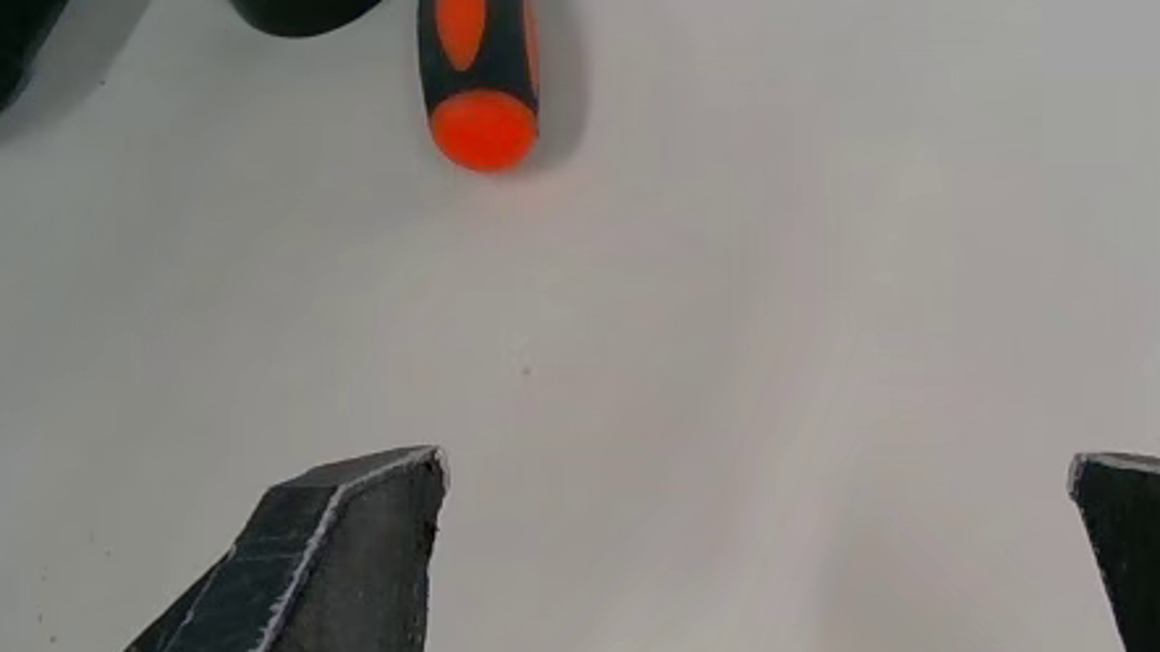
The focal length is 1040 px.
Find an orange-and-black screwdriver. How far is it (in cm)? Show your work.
Location: (477, 37)
Opposite edges: (420, 0), (527, 0)
Size in pixels = 527 - 420 = 107 px
True size ~ 2.4 cm
Distance = focal length * true size / size in pixels = 1040 * 2.4 / 107 = 23.3 cm
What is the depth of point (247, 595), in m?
0.065
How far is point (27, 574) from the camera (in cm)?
21.5
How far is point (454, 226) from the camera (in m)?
0.229
